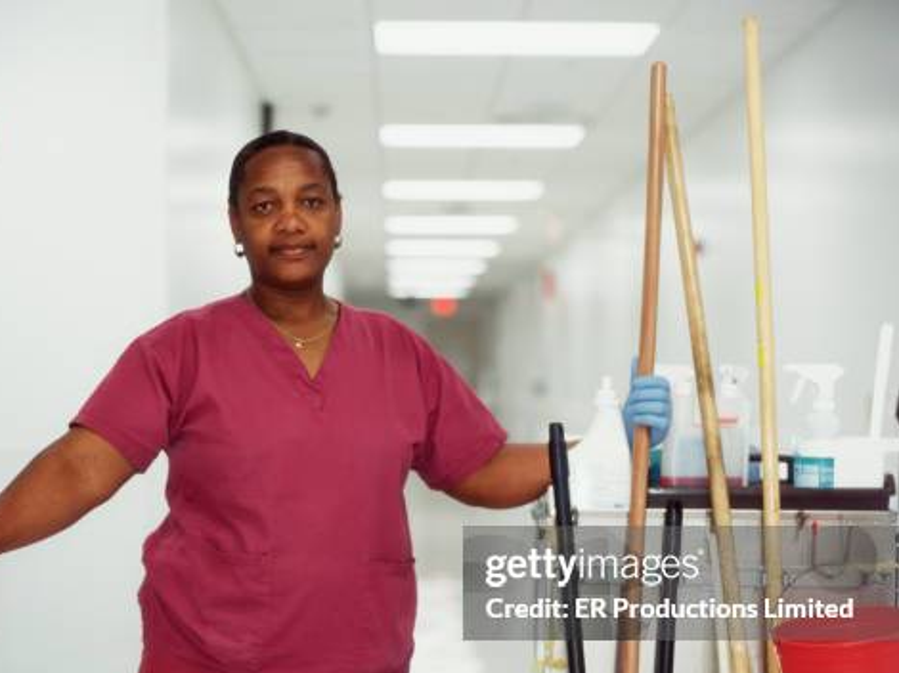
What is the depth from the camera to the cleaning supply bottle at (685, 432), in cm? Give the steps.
Edge pixels: (674, 363), (684, 485)
True size parallel to the image plane: about 20.2 cm
Apparent size = sqrt((684 - 674)^2 + (485 - 363)^2) = 122 px
Focal length: about 1160 px
Depth = focal length * true size / apparent size = 1160 * 20.2 / 122 = 192.1 cm
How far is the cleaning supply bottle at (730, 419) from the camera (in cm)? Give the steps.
Edge pixels: (728, 365), (740, 486)
True size parallel to the image plane: about 20.8 cm
Apparent size = sqrt((740 - 728)^2 + (486 - 365)^2) = 122 px
Depth = focal length * true size / apparent size = 1160 * 20.8 / 122 = 197.8 cm
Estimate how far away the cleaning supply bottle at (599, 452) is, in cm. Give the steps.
Edge pixels: (603, 377), (602, 513)
True size parallel to the image plane: about 21.9 cm
Apparent size = sqrt((603 - 602)^2 + (513 - 377)^2) = 136 px
Depth = focal length * true size / apparent size = 1160 * 21.9 / 136 = 186.8 cm
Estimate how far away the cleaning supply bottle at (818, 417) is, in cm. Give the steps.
Edge pixels: (814, 362), (814, 487)
True size parallel to the image plane: about 21.1 cm
Apparent size = 487 - 362 = 125 px
Depth = focal length * true size / apparent size = 1160 * 21.1 / 125 = 195.8 cm
